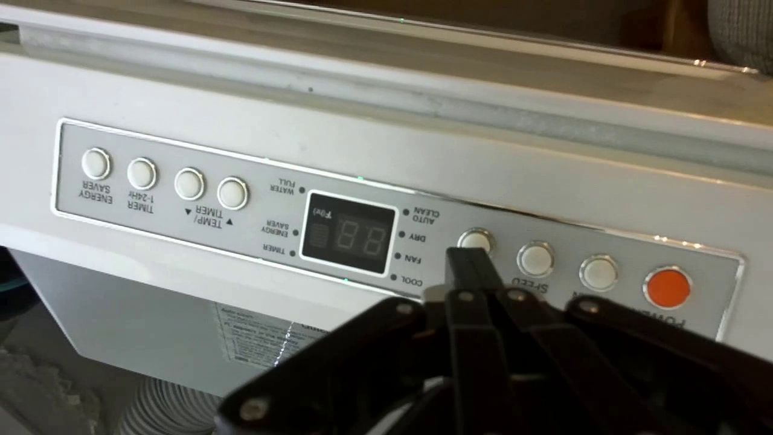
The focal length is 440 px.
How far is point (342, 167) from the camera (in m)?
0.198
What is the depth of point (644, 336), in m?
0.107
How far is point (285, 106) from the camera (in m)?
0.199
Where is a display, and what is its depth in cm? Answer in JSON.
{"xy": [349, 233], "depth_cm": 20.2}
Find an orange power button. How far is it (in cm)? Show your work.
Pixel: (667, 288)
Edge pixels: (653, 303), (683, 273)
Size in the image = sqrt((683 - 653)^2 + (303 - 273)^2) = 42 px
True size ≈ 1.6 cm
Distance = focal length * true size / size in the image = 440 * 1.6 / 42 = 16.8 cm
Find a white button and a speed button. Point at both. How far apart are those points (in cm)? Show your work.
White button: pixel (599, 272), depth ≈ 18.4 cm
Speed button: pixel (535, 259), depth ≈ 18.8 cm
Offset across the image ≈ 2.6 cm
Depth offset = 18.8 - 18.4 = 0.4 cm
Total distance = sqrt(offset across the image^2 + depth offset^2) = sqrt(2.6^2 + 0.4^2) = 2.6 cm
